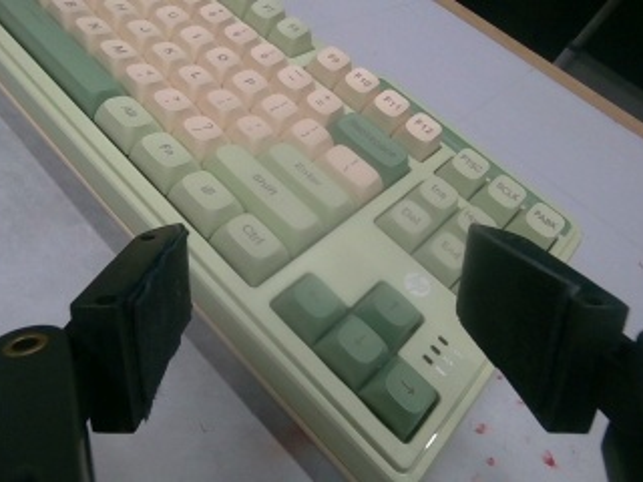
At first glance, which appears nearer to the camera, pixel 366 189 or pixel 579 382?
pixel 579 382

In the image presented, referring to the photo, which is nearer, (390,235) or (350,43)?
(390,235)

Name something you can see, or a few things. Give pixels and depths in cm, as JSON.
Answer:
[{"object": "arrow keys", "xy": [362, 336], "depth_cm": 13.5}]

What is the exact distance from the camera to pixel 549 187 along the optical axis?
0.282 m

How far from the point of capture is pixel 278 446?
0.444 feet

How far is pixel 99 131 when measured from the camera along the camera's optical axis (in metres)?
0.159

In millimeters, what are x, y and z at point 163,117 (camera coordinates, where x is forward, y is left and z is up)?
(167, 62, 48)

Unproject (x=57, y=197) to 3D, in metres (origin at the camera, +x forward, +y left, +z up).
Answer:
(0.161, 0.102, 0.017)

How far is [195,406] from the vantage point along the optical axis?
13.4 centimetres

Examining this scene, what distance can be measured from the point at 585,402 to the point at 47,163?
18.9cm

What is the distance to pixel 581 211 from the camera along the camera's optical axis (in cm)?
27.6

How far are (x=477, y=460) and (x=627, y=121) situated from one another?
410 millimetres

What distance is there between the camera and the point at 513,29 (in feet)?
5.017

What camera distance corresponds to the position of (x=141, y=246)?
0.276 ft

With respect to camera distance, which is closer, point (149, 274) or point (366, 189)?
point (149, 274)

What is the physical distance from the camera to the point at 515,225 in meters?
0.190

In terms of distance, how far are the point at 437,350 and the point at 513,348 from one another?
0.220 ft
